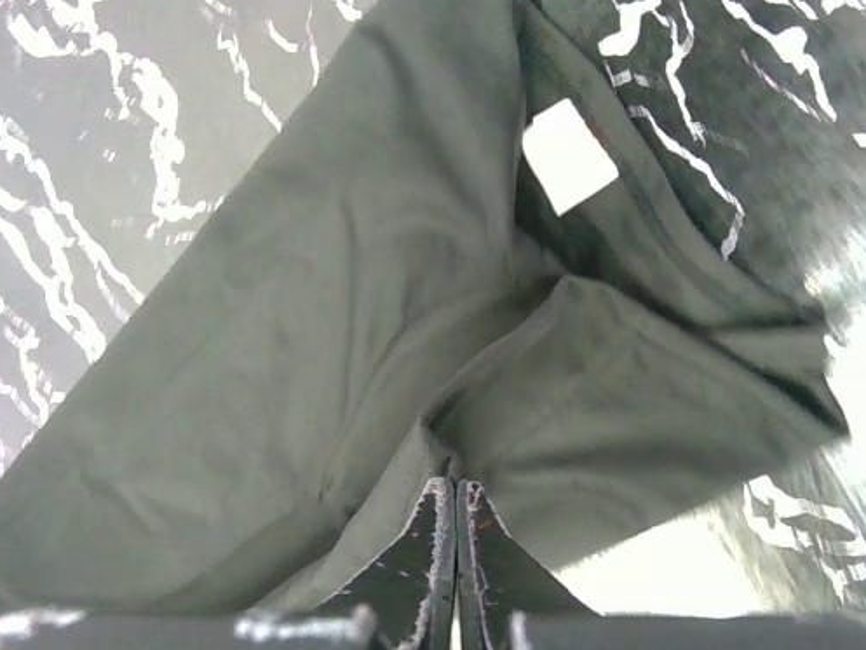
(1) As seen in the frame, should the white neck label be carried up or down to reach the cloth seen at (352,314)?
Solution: Down
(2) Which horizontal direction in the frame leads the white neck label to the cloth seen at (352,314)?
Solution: Left
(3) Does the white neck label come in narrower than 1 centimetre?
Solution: No
